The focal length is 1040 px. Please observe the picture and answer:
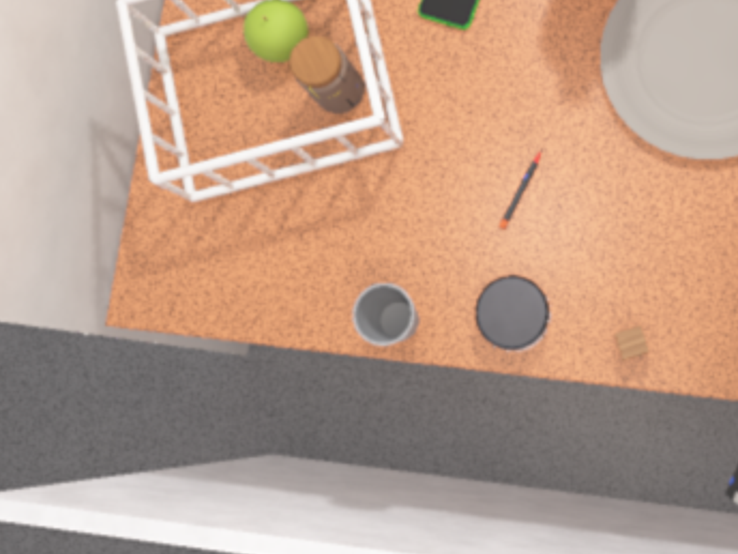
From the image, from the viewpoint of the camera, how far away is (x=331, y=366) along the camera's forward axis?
6.563 ft

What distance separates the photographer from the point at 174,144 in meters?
1.319

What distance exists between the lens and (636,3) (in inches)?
47.03

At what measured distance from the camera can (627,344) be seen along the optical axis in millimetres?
1131

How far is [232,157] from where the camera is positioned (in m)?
1.177

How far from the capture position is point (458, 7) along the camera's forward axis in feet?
4.098

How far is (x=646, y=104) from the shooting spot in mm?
1179
